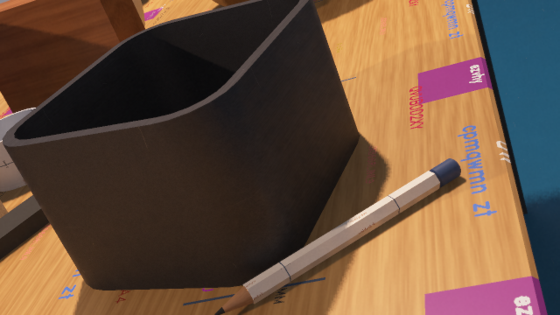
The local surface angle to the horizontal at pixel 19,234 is 90°.
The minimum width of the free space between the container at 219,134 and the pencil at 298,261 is 0.2 inches.
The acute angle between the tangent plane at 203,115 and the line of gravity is 0°.
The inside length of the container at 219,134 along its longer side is 4.8 inches.
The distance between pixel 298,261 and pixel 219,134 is 2.3 inches.
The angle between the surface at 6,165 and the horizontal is 89°.
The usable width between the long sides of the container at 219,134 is 4.2 inches.
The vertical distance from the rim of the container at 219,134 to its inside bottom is 2.8 inches.
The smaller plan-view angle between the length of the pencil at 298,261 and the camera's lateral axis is 27°.
